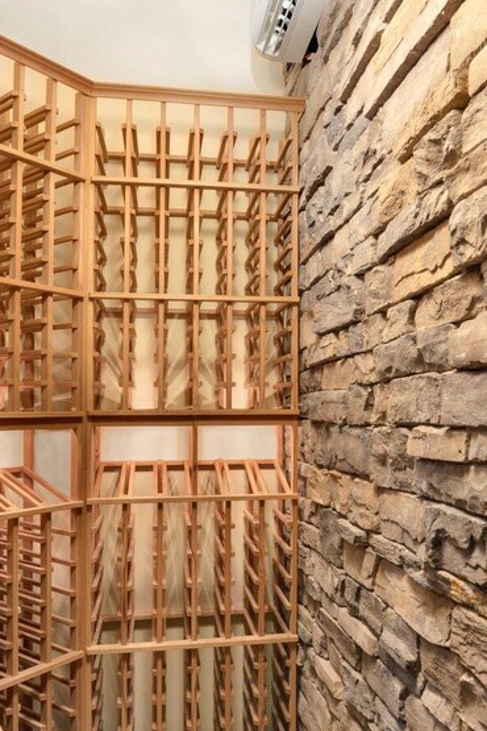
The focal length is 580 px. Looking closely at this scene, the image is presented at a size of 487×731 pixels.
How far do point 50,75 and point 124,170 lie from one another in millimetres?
351

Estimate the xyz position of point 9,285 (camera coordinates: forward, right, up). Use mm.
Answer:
(1831, -719, 232)

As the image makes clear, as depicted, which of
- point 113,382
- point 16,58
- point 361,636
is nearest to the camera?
point 361,636

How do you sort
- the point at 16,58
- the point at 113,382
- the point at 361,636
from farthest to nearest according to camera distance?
the point at 113,382 → the point at 16,58 → the point at 361,636

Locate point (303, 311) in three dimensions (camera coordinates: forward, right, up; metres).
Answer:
(2.18, 0.22, 0.18)

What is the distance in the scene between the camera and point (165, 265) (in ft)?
6.98

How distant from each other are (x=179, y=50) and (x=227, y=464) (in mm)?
1713

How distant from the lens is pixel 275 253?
2.42 metres

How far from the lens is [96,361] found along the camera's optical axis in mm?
2246

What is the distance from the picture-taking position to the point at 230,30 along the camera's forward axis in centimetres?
264

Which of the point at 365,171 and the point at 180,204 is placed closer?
the point at 365,171

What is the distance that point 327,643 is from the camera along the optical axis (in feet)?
5.70

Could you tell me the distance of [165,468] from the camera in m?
2.21

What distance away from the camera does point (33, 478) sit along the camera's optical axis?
2.13 m

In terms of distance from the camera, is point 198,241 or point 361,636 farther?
point 198,241

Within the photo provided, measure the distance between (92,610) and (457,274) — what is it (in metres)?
1.68

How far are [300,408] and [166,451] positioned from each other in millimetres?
603

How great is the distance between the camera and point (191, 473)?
2.11 m

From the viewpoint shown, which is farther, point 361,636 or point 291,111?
point 291,111

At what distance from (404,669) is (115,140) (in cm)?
216

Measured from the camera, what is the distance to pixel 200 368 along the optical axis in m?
2.39

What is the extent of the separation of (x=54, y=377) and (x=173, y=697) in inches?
55.2

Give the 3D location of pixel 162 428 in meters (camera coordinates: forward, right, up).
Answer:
(2.37, -0.34, -0.27)
